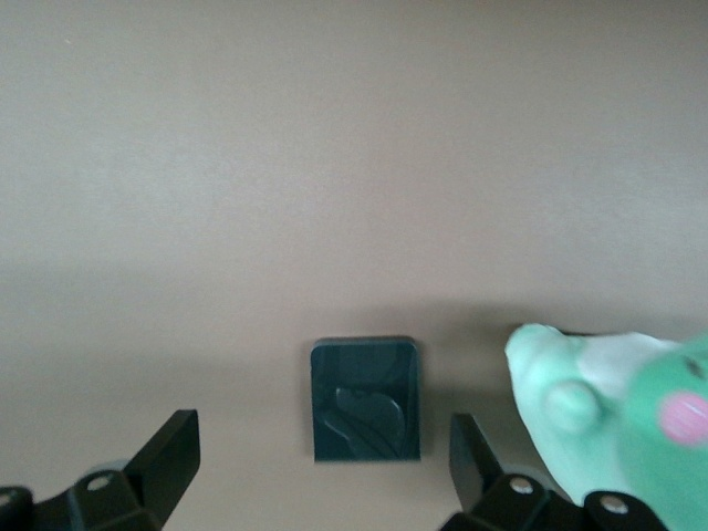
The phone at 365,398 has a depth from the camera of 28.9 cm.
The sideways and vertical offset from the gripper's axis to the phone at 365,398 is 1.8 cm right and 4.3 cm down.
